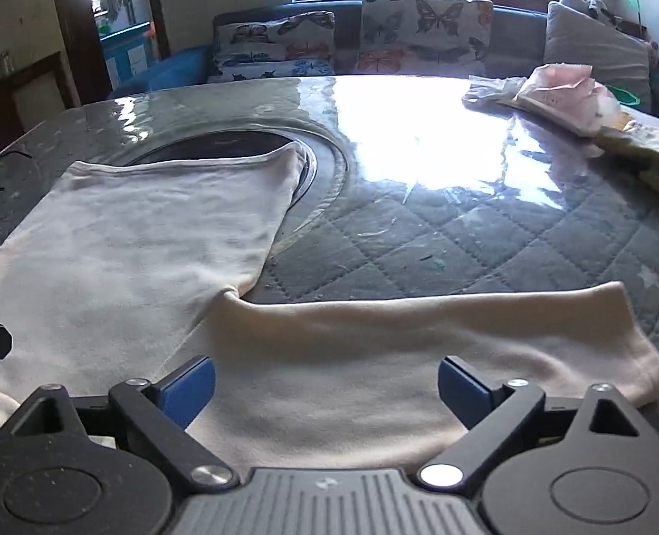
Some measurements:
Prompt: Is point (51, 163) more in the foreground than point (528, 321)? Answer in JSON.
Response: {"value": false}

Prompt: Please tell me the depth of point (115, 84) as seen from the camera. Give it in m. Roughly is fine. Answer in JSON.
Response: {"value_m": 2.72}

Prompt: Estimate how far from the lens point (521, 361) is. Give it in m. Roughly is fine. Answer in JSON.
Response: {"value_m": 0.17}

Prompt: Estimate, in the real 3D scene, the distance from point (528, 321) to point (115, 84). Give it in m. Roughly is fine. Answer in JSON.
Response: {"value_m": 3.55}

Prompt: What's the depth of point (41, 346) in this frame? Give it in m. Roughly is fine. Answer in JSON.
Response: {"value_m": 0.20}

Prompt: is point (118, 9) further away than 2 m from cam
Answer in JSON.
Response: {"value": true}

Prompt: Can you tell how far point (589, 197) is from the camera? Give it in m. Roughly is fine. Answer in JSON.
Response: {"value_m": 0.28}

